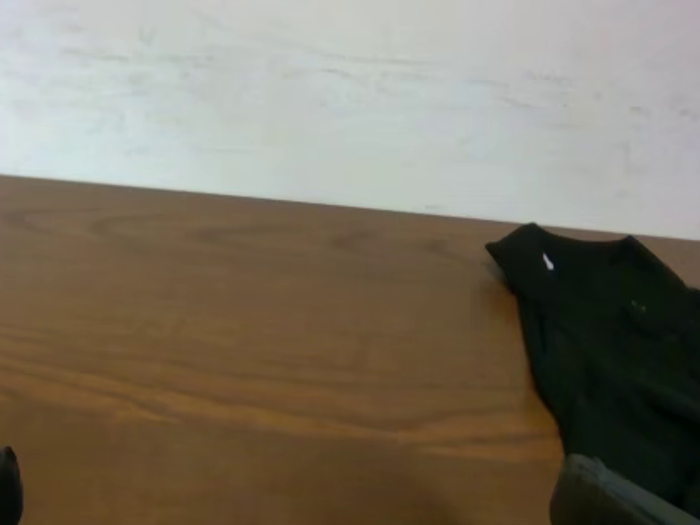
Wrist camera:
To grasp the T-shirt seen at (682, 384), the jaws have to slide right.
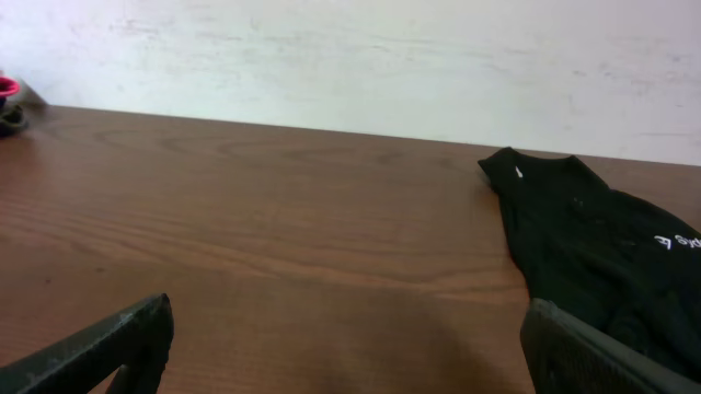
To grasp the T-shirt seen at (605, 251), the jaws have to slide right.
